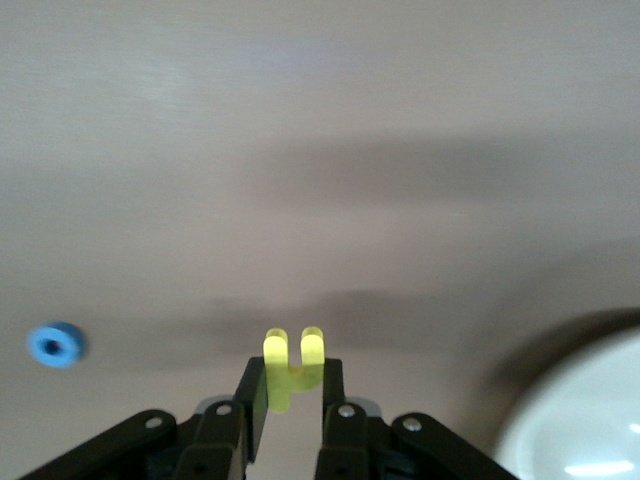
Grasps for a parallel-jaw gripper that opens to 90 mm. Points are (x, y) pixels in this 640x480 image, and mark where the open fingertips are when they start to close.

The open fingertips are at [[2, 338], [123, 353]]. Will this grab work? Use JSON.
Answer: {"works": true}

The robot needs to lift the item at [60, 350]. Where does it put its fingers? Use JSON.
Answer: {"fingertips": [[29, 310], [95, 368]]}

